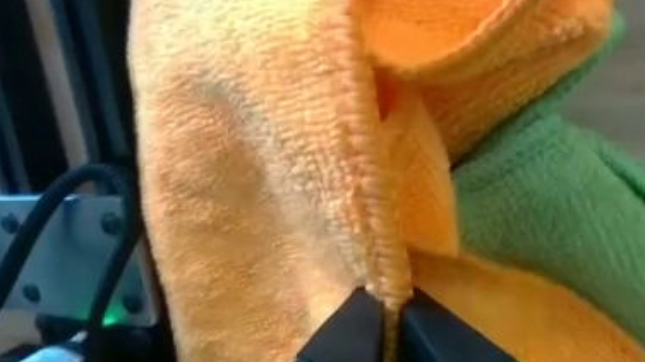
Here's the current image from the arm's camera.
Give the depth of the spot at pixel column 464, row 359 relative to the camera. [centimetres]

7.1 cm.

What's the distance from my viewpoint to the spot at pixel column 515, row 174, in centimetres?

11.0 cm.

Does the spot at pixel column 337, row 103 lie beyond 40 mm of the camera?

Yes.

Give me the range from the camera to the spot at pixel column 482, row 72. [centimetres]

10.2 cm.

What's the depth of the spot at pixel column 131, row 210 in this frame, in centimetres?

18.7 cm.

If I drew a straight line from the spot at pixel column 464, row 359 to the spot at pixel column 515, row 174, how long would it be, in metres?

0.050 m.

